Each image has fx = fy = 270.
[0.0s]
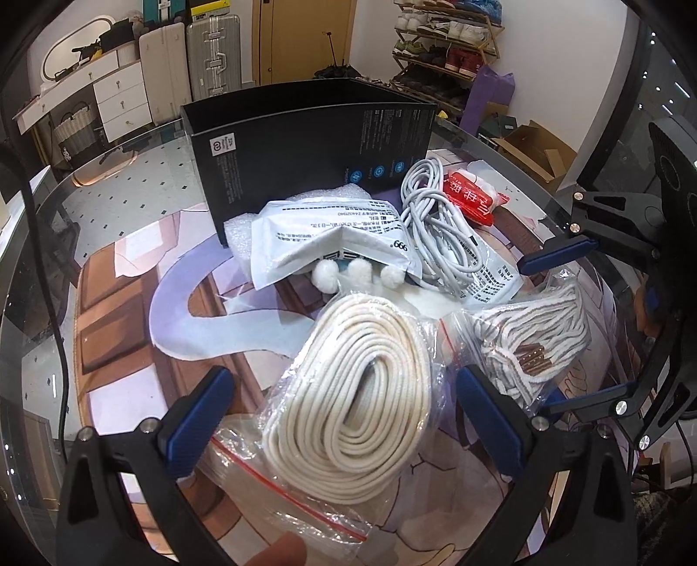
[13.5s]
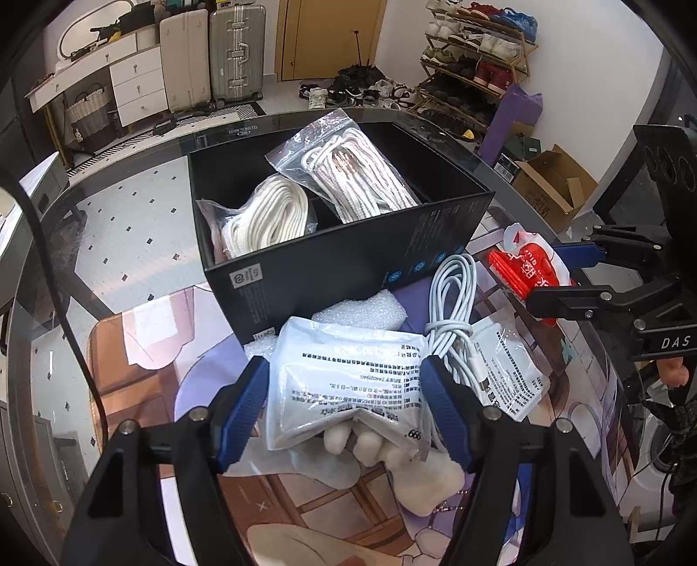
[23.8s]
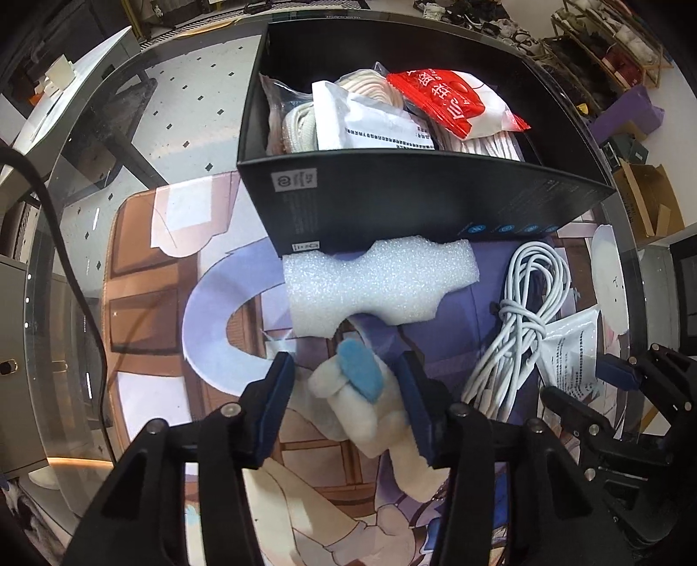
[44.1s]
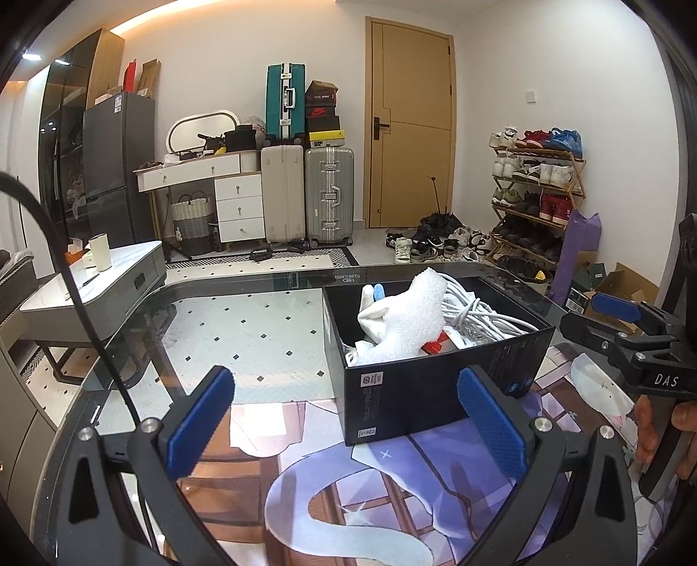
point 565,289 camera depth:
1.073 meters.
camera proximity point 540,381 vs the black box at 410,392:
The black box at 410,392.
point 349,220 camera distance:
1.900 meters.
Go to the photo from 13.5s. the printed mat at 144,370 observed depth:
0.128 meters.
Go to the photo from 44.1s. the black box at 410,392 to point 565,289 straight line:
1.445 meters.
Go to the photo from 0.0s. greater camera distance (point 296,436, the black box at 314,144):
The black box at 314,144.
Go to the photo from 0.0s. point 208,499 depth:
0.078 meters.
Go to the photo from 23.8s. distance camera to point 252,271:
0.133 meters.
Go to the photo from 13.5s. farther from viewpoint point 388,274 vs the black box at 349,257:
Point 388,274.
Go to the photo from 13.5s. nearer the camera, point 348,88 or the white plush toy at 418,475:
The white plush toy at 418,475.
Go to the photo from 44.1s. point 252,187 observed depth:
1.668 meters.
